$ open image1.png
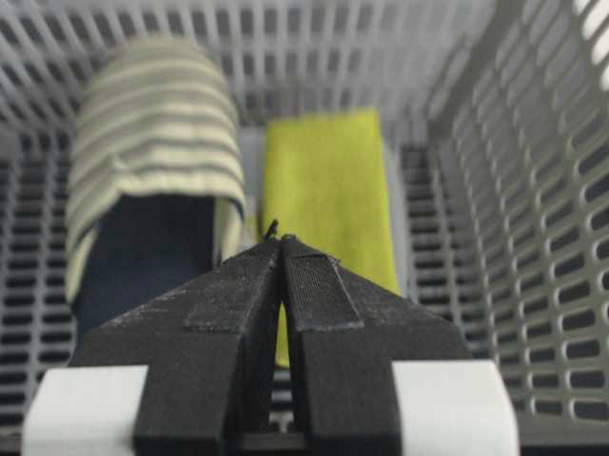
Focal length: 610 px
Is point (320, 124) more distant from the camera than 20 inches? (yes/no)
no
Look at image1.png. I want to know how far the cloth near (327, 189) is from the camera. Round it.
approximately 15 inches
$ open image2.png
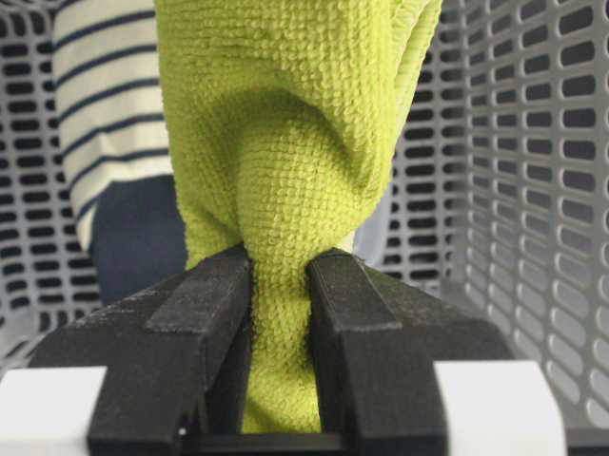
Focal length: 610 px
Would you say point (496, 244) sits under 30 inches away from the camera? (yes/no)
yes
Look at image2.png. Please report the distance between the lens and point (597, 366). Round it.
approximately 13 inches
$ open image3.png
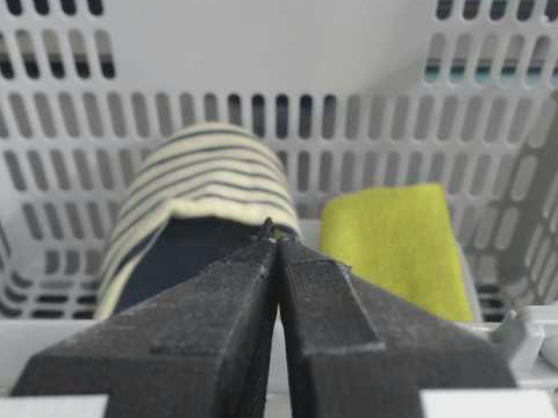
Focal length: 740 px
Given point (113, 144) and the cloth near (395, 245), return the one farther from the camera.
point (113, 144)
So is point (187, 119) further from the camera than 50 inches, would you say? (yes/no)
no
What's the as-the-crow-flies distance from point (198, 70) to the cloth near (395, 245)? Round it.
approximately 7 inches
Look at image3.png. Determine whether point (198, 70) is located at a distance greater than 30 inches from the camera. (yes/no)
no
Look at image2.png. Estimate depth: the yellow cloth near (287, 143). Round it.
approximately 5 inches
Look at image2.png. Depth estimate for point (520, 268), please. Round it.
approximately 16 inches
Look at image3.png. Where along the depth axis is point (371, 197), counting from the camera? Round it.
approximately 18 inches
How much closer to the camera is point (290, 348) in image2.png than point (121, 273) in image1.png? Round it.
8 inches
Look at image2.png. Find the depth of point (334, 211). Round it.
approximately 5 inches
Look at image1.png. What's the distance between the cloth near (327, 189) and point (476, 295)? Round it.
approximately 7 inches
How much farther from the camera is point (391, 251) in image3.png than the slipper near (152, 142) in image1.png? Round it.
3 inches
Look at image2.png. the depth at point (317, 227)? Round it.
approximately 5 inches
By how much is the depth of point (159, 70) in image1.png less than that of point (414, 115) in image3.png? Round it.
5 inches
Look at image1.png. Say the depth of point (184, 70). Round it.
approximately 15 inches
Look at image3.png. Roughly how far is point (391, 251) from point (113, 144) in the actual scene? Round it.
approximately 8 inches
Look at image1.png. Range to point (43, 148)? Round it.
approximately 20 inches
